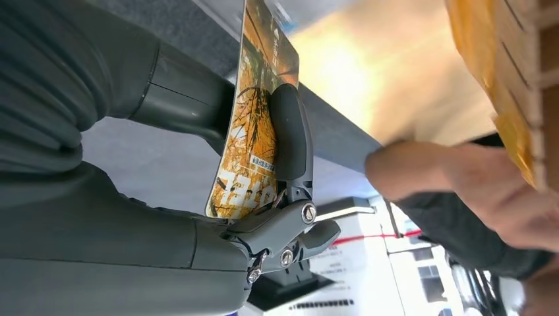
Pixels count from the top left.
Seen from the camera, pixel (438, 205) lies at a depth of 46.1 centimeters.
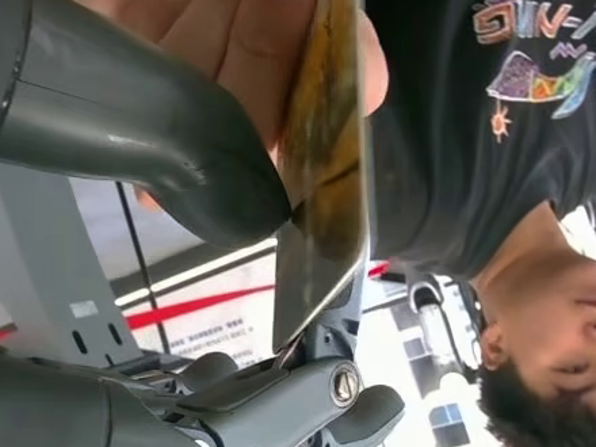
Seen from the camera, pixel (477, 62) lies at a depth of 60.7 centimeters.
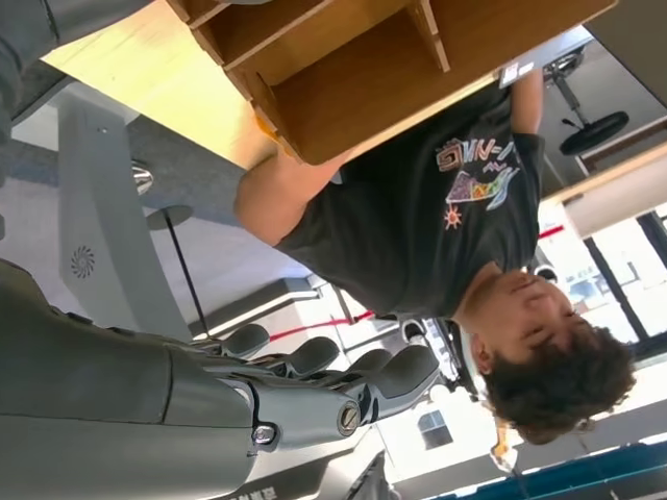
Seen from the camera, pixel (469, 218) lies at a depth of 81.3 centimeters.
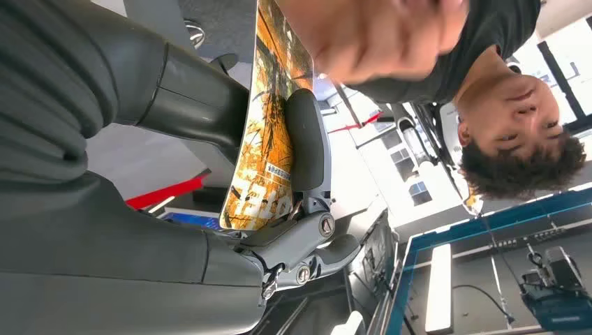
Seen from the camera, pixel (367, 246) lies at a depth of 270.2 centimeters.
